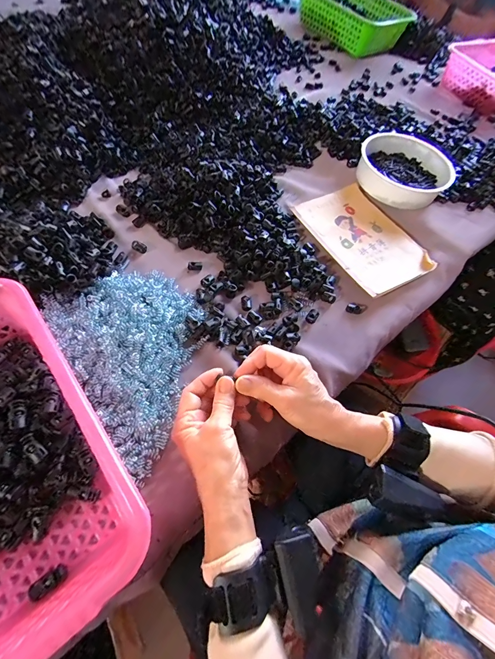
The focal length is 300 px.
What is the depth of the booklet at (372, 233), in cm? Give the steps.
Edges: (319, 196), (407, 284)
Physical size ≈ 20.1 cm
Size in pixels = √((407 − 319)² + (284 − 196)²) = 124 px
Distance = focal length × physical size ÷ size in pixels = 300 × 20.1 ÷ 124 = 48.6 cm
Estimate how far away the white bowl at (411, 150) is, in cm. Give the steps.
Edges: (355, 170), (456, 170)
Physical size ≈ 18.2 cm
Size in pixels = 456 − 355 = 101 px
Distance = focal length × physical size ÷ size in pixels = 300 × 18.2 ÷ 101 = 54.1 cm
